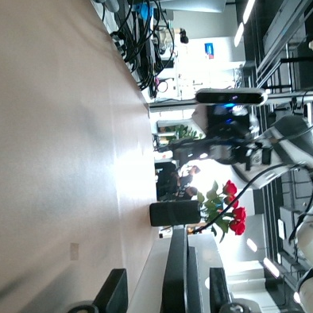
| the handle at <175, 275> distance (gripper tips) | 0.009 m |
